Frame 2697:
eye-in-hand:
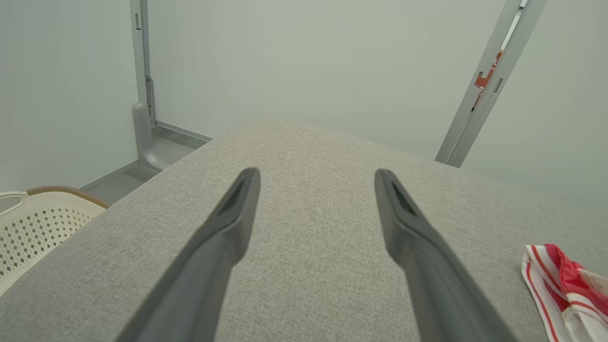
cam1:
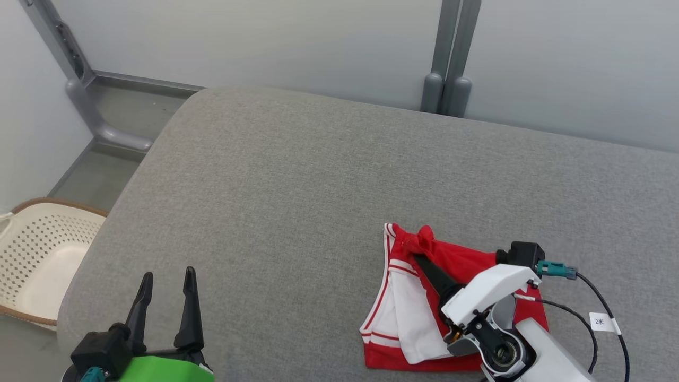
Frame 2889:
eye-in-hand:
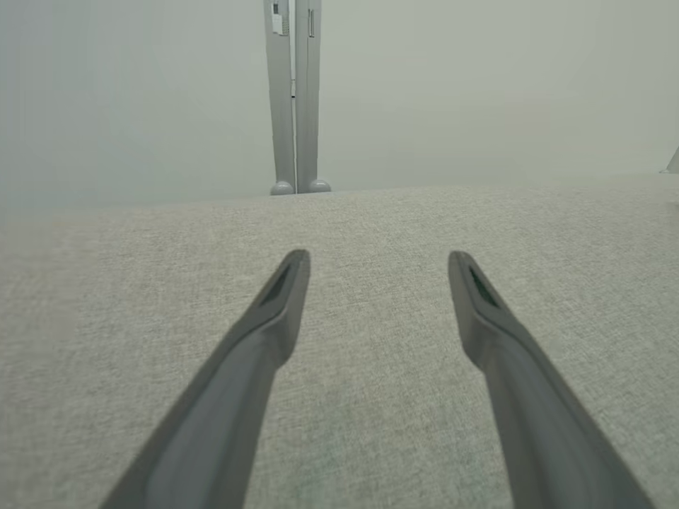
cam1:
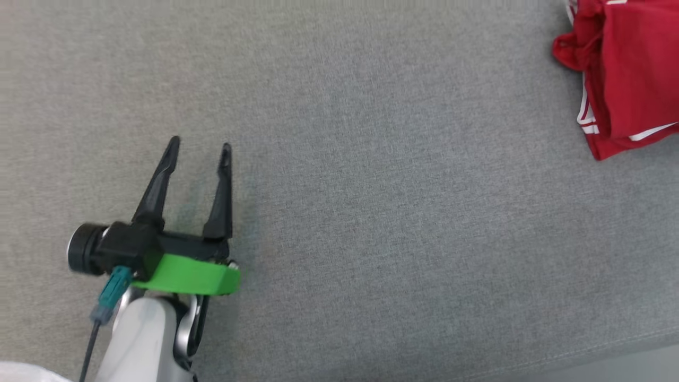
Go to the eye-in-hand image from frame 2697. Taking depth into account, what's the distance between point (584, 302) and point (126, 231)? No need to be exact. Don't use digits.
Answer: Forty-one centimetres
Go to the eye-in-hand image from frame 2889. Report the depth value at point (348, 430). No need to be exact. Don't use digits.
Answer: Fourteen centimetres
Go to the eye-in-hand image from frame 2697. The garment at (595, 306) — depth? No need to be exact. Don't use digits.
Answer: Twenty-three centimetres
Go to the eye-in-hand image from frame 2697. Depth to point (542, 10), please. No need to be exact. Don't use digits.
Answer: Fifty-nine centimetres
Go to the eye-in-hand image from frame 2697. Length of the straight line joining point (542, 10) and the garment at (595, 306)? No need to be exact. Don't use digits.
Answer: Sixty-six centimetres
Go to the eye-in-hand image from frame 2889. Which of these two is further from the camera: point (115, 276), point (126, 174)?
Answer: Point (126, 174)
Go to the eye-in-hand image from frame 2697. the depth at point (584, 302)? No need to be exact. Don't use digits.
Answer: Twenty-three centimetres
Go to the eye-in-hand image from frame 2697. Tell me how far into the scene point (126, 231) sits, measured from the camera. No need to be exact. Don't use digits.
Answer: Twenty-seven centimetres
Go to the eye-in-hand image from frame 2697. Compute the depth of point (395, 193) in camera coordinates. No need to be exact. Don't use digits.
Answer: Nine centimetres
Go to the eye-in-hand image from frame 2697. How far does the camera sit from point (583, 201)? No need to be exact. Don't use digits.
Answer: Seventy-three centimetres
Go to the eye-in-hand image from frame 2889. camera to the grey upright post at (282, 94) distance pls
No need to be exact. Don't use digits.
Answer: Fifty-four centimetres
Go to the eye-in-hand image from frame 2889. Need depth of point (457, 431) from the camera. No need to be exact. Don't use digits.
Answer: Fourteen centimetres
